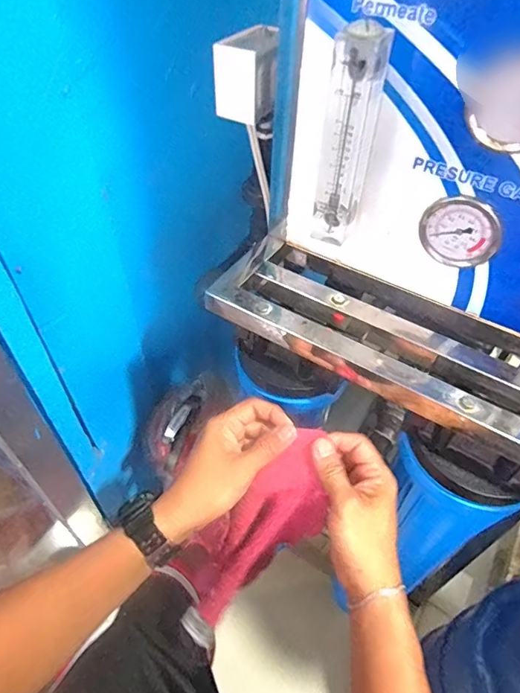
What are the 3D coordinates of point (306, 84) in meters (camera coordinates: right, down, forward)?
(0.041, -0.228, 0.391)

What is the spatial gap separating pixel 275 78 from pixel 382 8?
4.31 inches

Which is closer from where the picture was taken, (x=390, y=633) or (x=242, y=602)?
(x=390, y=633)

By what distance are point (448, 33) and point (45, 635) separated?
0.548 meters

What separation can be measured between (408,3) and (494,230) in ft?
0.594

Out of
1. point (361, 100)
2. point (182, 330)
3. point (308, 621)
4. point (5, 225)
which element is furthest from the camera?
point (308, 621)

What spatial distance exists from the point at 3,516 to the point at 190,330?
695 millimetres

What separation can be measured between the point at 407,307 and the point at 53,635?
43.8 centimetres

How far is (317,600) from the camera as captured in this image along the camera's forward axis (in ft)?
2.810

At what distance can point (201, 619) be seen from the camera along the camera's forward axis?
55.5cm

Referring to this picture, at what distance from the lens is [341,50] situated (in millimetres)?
319

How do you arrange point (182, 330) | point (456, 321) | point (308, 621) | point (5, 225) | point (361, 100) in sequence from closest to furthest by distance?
point (361, 100), point (5, 225), point (456, 321), point (182, 330), point (308, 621)

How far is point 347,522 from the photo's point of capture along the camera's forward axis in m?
0.388

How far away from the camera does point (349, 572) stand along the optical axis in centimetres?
38.4

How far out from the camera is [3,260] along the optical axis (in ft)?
1.301

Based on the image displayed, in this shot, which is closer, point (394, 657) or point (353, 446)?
point (394, 657)

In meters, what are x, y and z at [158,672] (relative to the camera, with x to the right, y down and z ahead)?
(-0.133, 0.425, 0.604)

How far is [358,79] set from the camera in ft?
1.079

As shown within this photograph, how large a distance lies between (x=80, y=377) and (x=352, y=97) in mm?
442

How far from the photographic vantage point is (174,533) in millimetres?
398

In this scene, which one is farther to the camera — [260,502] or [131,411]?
[131,411]

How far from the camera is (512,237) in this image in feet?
1.228

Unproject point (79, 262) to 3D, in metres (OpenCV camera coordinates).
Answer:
(-0.196, -0.091, 0.487)
